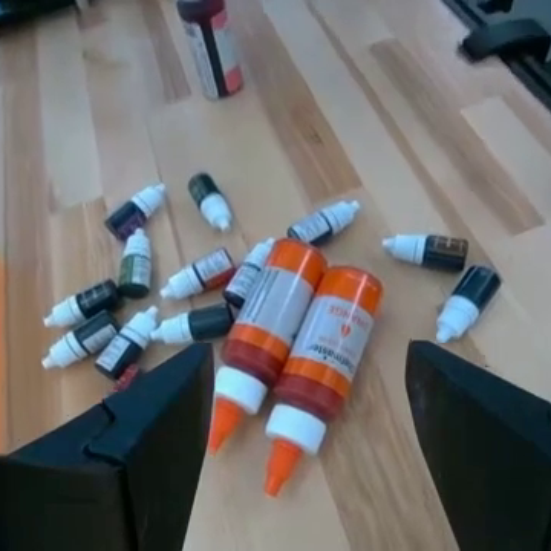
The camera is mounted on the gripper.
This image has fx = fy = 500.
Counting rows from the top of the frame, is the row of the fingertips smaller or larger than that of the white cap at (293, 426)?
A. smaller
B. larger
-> A
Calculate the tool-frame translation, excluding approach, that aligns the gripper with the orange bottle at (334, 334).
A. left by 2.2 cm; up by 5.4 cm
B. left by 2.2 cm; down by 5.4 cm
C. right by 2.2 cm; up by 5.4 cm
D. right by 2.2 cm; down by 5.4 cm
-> D
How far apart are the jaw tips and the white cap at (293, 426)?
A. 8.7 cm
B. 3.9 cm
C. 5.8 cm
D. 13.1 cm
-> D
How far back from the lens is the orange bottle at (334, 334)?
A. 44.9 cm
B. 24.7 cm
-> B
